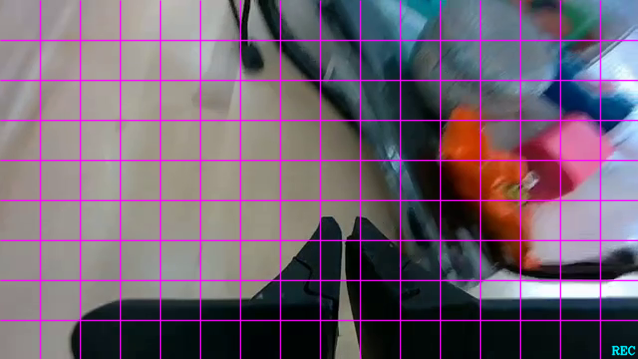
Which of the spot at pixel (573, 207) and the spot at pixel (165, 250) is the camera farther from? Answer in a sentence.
I think the spot at pixel (573, 207).
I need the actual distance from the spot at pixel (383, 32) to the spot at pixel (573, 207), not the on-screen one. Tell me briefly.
~15.1 cm
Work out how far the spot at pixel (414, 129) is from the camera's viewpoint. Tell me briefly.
Depth: 15.6 cm.
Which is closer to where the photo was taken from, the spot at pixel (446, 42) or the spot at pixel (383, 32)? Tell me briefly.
The spot at pixel (446, 42), I think.
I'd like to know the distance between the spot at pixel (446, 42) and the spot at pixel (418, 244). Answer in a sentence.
The distance is about 9.2 cm.
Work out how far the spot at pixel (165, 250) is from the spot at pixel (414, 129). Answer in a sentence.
I get 12.5 cm.
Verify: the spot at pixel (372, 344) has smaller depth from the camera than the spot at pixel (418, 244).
yes
